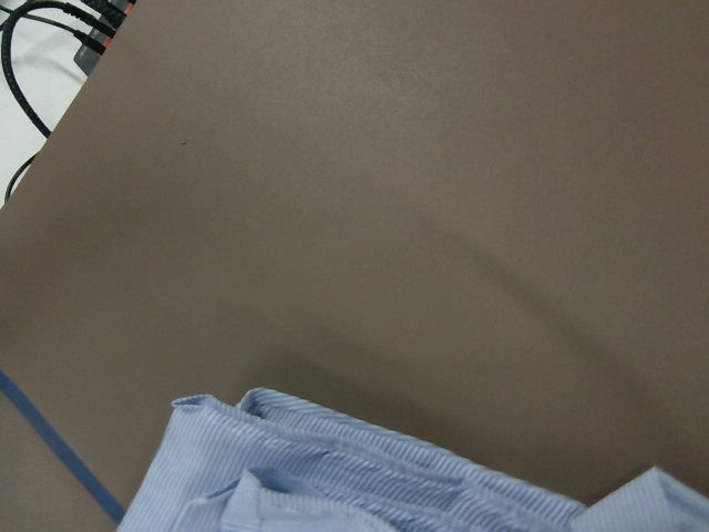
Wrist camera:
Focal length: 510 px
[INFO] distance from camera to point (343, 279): 26.3 cm
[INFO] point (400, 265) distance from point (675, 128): 13.9 cm
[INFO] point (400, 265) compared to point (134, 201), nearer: point (400, 265)
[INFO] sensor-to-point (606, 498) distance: 22.0 cm
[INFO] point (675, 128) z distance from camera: 22.9 cm
